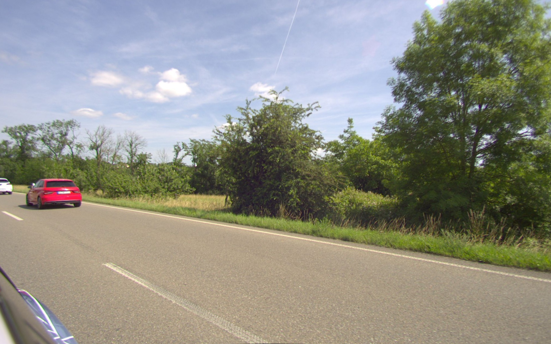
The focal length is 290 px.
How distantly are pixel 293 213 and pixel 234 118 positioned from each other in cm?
498

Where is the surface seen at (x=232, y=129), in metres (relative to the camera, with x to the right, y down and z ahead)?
(-1.75, -1.85, 13.04)

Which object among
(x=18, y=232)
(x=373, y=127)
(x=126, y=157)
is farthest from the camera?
(x=126, y=157)

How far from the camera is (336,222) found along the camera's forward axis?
14670mm

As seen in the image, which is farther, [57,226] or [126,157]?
[126,157]

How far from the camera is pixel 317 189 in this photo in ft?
40.0

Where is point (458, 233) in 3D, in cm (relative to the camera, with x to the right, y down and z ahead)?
(735, 238, 1124)

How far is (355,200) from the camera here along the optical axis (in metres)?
16.7

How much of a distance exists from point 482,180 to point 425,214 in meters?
3.58

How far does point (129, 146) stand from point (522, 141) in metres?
83.7

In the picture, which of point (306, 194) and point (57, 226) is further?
point (306, 194)

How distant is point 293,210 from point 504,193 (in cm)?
1086

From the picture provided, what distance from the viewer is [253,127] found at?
12.0 meters

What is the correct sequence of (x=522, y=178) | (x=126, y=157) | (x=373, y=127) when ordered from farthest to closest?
(x=126, y=157) > (x=373, y=127) > (x=522, y=178)

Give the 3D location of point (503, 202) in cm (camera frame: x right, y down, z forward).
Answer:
(1027, 137, 1265)

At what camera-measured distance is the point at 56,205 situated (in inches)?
477

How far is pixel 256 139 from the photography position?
13230mm

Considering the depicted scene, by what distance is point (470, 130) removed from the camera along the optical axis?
34.5 ft

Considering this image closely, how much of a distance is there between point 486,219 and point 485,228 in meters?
0.38

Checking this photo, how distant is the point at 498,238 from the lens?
1110cm

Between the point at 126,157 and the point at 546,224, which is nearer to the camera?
the point at 546,224

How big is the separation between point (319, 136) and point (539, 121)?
7658 millimetres

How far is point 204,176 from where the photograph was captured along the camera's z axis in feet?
249
